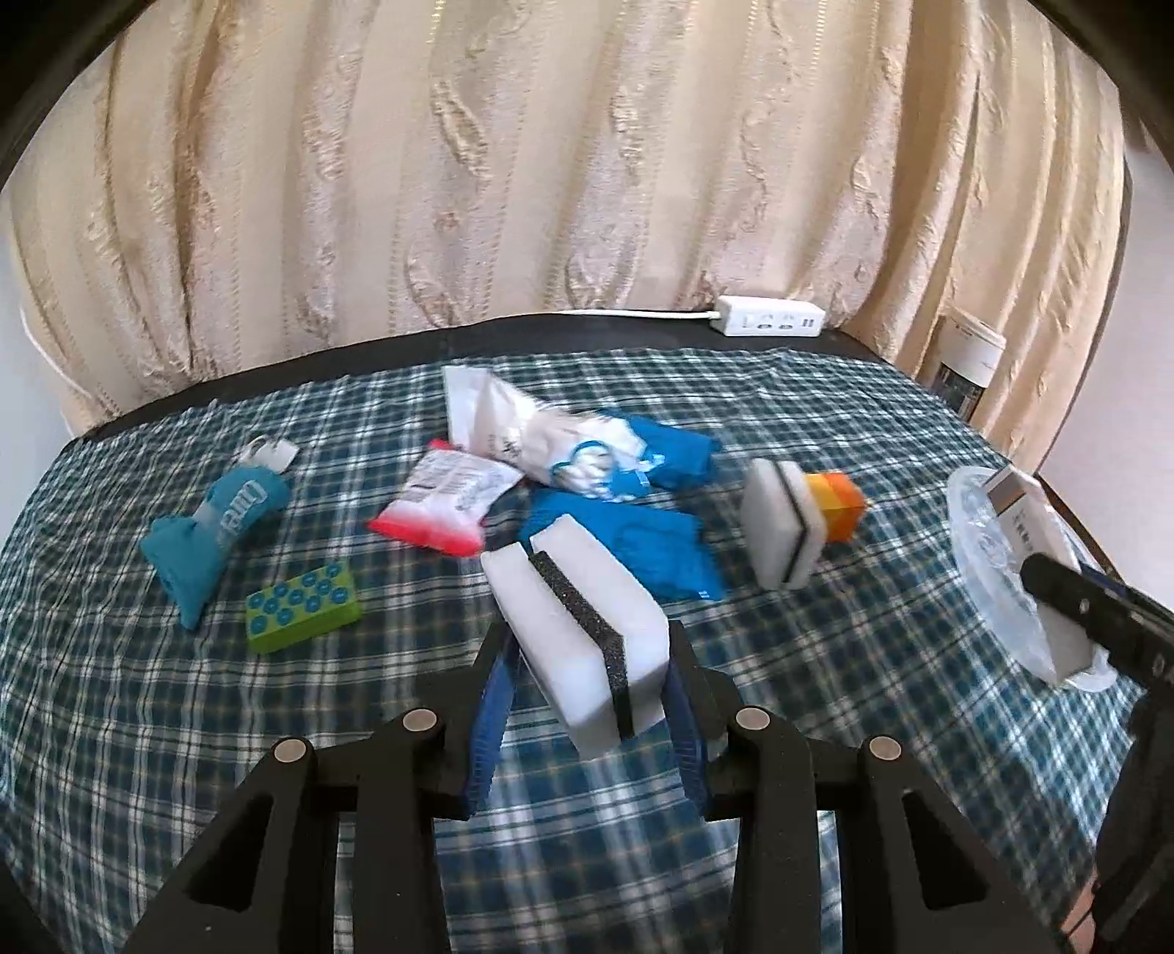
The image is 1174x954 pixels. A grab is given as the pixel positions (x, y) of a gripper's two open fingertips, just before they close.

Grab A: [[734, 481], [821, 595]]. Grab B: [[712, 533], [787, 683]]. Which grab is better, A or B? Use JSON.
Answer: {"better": "A", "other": "slips"}

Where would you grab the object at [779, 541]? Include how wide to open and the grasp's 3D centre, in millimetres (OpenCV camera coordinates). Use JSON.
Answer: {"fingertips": [[721, 490], [821, 586]], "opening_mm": 81, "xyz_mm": [97, 10, 232]}

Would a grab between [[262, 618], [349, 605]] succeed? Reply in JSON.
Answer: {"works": false, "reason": "too_narrow"}

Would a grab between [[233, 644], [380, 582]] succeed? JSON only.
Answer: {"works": true}

